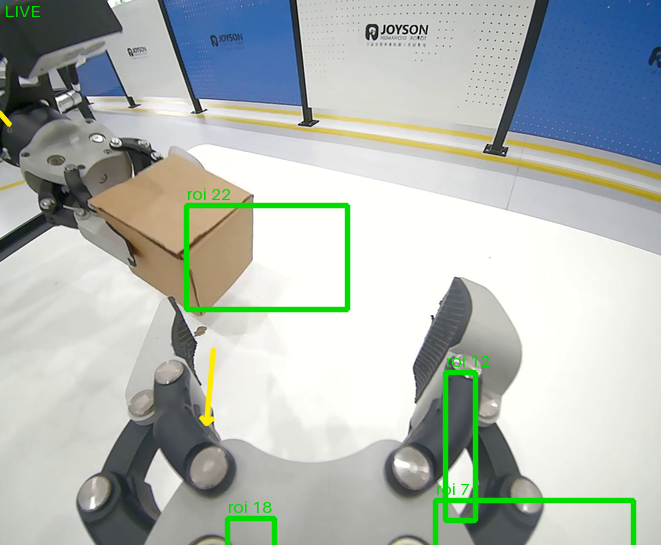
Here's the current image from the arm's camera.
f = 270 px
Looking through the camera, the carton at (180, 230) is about 18 cm away.
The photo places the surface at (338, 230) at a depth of 37 cm.
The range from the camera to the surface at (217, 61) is 236 cm.
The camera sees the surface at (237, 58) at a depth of 224 cm.
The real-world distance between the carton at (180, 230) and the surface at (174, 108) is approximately 381 cm.
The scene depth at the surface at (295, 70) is 208 cm.
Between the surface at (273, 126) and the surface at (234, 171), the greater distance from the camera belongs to the surface at (273, 126).
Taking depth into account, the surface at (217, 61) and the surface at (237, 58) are 26 cm apart.
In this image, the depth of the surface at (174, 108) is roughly 304 cm.
